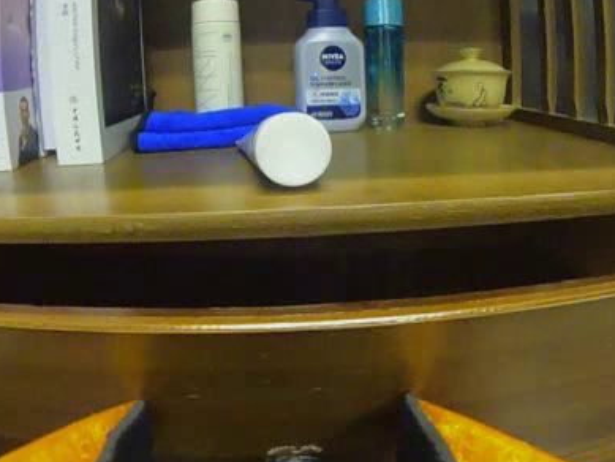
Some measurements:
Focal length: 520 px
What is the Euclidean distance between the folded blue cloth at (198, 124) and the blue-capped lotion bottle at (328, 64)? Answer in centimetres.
13.1 cm.
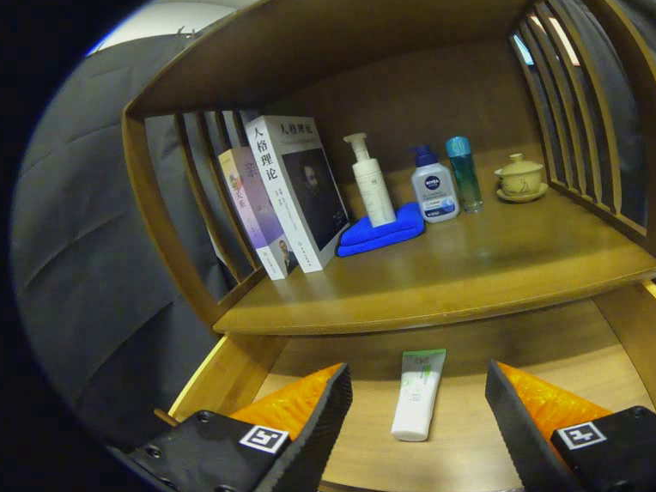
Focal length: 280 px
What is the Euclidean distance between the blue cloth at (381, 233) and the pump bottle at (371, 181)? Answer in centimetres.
10.3 cm.
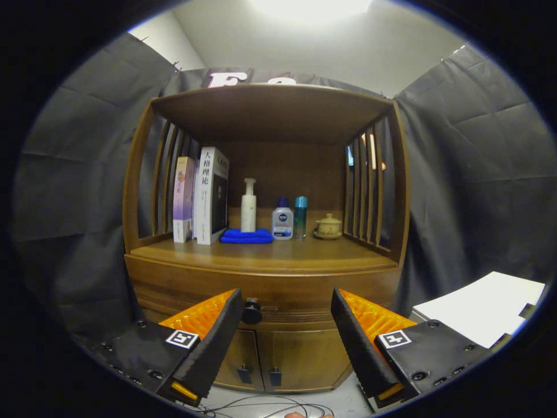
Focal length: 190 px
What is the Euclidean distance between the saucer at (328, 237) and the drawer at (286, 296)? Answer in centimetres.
30.3 cm.
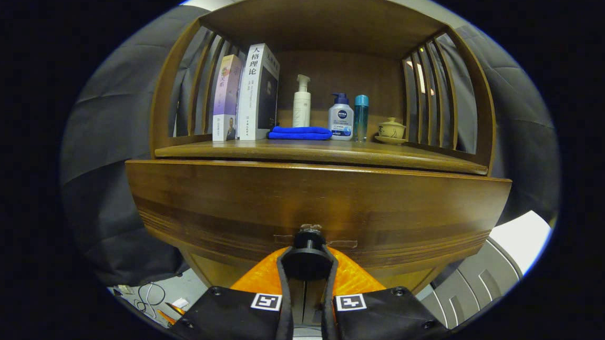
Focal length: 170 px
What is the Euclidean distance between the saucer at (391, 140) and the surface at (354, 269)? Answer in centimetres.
39.5 cm.
